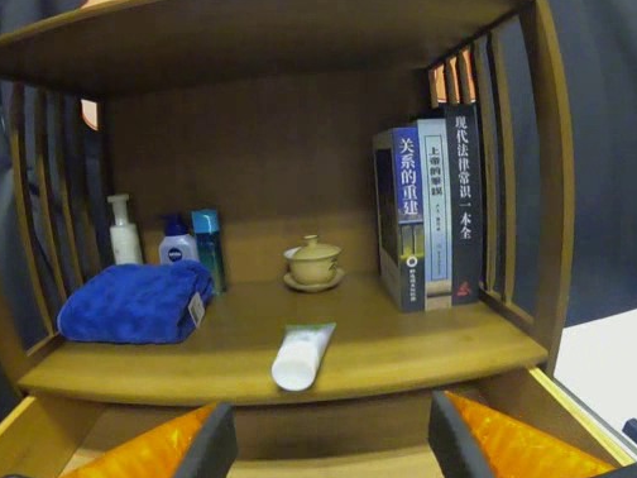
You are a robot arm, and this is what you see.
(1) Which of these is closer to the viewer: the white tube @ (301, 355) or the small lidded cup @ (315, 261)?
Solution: the white tube
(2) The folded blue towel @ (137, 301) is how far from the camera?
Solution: 464 mm
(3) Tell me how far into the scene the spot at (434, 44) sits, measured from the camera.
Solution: 473 mm
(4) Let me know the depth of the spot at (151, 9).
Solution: 284 mm
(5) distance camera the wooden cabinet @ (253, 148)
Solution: 664 mm
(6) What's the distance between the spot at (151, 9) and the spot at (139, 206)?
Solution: 459 mm
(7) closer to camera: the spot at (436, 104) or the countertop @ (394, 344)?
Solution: the countertop @ (394, 344)
